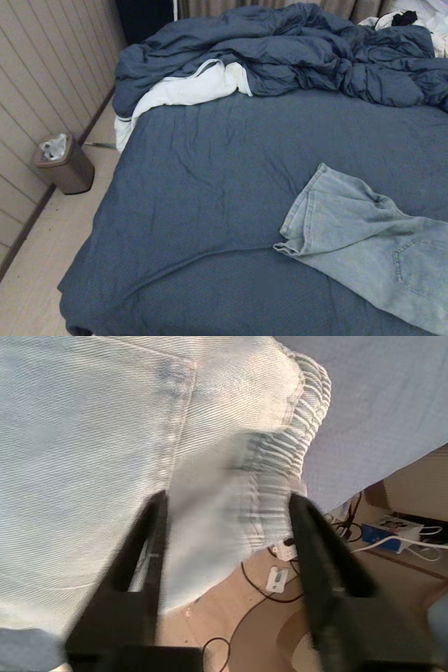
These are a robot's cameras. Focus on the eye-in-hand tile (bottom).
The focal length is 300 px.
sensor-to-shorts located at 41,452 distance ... 156 millimetres.
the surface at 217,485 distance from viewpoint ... 192 millimetres.
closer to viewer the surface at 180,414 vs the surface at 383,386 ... The surface at 180,414.
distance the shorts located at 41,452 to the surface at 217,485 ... 102 millimetres.
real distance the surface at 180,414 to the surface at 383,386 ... 249 millimetres.
